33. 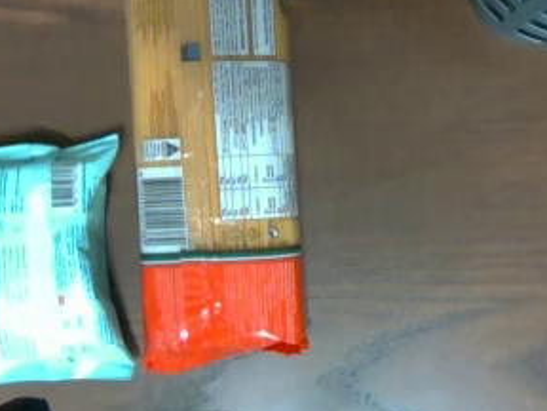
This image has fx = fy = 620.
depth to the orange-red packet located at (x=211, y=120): 0.317 m
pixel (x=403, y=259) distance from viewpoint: 0.346 m
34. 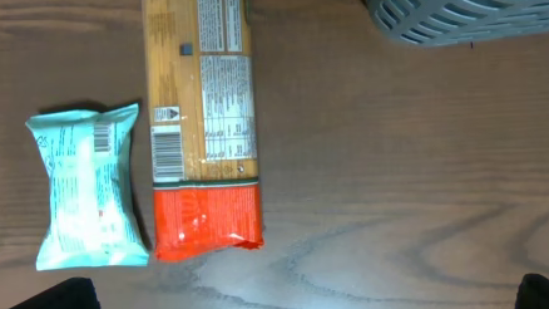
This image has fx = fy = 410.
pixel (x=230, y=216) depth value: 0.319 m
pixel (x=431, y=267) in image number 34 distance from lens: 0.354 m
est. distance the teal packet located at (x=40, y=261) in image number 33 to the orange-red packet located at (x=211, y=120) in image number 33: 0.110 m
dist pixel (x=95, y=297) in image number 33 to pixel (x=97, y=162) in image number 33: 0.070 m
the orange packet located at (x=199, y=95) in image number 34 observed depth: 0.313 m
